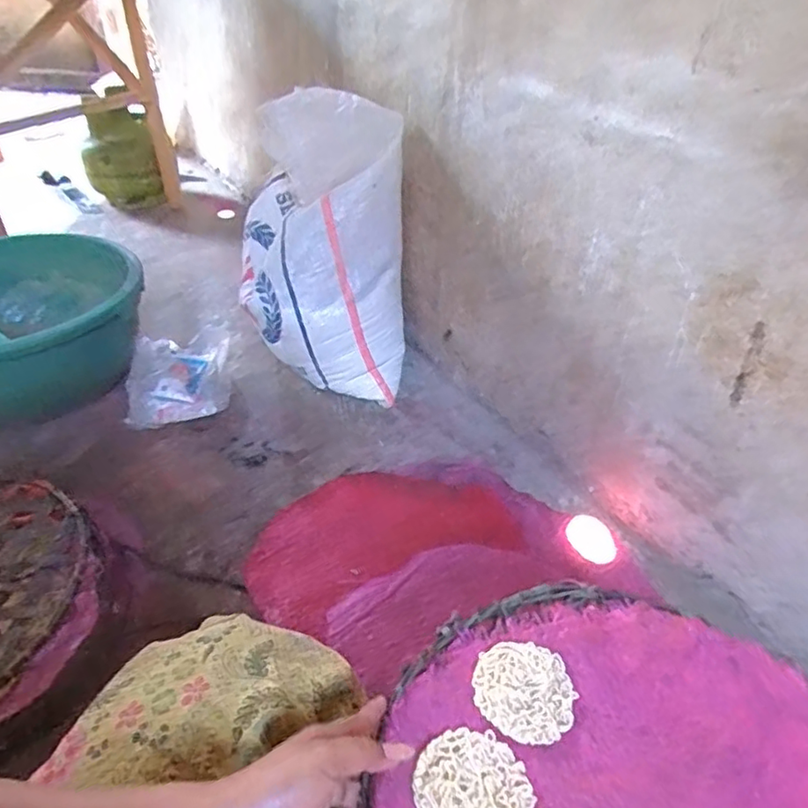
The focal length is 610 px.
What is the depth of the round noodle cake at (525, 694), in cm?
46.8
